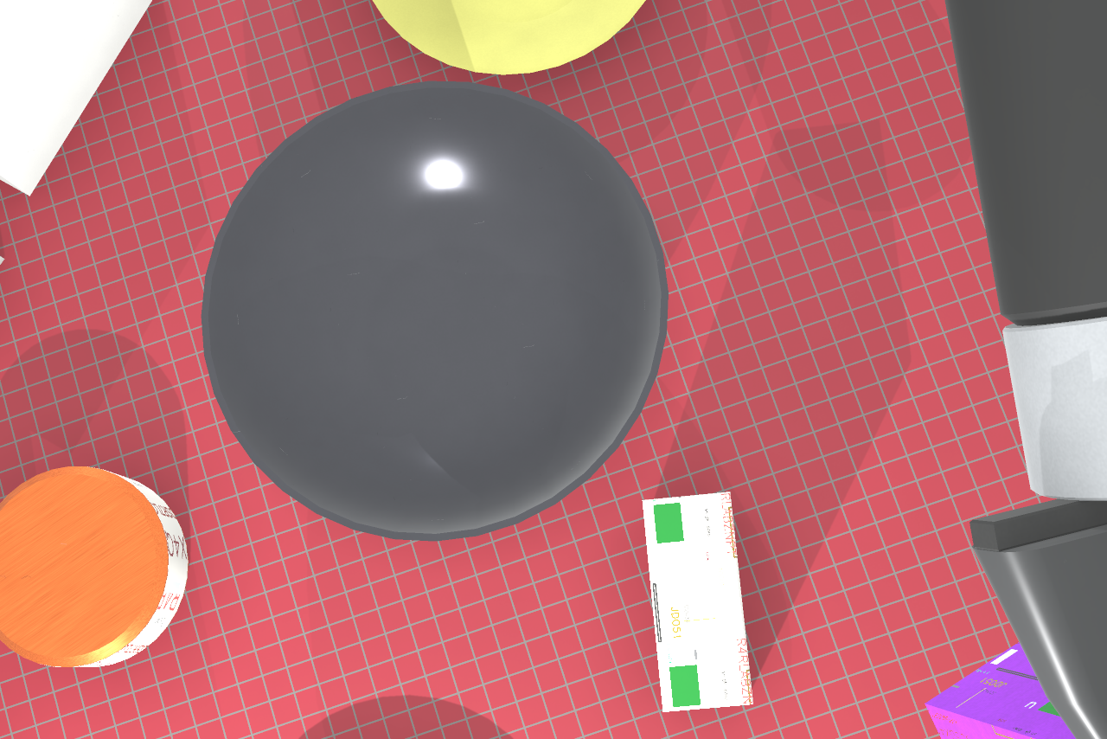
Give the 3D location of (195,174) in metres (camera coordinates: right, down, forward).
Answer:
(-0.167, -0.091, 0.716)

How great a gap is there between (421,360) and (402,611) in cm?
11.1

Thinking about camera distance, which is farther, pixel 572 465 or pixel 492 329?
pixel 492 329

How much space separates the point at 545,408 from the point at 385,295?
0.295 ft

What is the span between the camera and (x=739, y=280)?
68.4 cm

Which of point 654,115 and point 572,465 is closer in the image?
point 572,465

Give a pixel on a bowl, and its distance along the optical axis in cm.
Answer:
[434,311], 69.0 cm

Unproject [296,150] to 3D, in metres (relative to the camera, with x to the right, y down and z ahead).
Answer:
(-0.109, -0.093, 0.655)

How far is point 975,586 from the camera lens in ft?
2.134

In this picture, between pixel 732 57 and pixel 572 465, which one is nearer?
pixel 572 465

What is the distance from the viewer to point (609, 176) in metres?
0.643

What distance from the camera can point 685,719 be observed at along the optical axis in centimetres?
65.1

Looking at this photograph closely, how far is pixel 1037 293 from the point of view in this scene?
31.0cm

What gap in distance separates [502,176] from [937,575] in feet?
0.835

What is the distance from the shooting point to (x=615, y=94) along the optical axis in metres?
0.706

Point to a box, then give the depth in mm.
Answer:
(697,602), 586 mm

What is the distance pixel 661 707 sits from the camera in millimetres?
652

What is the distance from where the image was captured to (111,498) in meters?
0.655

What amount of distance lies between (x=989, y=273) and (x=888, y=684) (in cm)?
18.4
